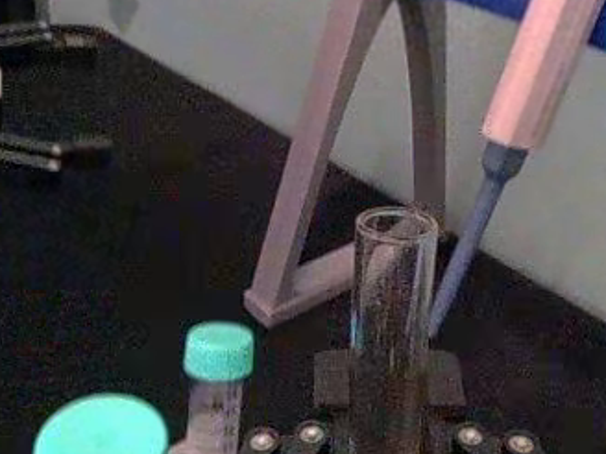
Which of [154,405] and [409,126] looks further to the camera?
[409,126]

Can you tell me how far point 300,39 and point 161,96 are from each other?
0.575ft

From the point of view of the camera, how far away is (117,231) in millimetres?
523

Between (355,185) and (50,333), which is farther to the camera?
(355,185)

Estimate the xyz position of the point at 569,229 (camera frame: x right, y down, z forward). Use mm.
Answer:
(176, 2, 471)

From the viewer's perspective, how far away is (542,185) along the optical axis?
1.562 ft

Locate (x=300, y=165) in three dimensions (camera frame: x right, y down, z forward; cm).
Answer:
(-0.1, -3.6, 41.7)

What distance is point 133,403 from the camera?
0.221 m

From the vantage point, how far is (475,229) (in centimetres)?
31.4

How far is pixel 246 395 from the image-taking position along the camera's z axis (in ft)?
1.305

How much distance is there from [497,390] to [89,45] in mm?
299

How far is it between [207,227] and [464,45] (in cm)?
22.3

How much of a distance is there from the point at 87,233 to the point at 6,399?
6.06 inches

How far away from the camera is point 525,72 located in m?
0.274

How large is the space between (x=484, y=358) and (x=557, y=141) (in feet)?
0.480

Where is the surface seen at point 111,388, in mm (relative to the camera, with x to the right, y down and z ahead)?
(-99, 83, 398)

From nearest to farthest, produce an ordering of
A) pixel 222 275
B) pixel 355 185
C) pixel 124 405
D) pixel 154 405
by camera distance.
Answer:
pixel 124 405 → pixel 154 405 → pixel 222 275 → pixel 355 185

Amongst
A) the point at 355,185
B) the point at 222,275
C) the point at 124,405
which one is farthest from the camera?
the point at 355,185

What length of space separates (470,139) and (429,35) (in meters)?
0.116

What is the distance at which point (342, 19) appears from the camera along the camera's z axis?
0.375 m

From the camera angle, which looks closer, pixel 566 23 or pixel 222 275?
pixel 566 23

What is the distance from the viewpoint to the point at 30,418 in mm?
379

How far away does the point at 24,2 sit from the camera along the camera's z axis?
0.994 meters
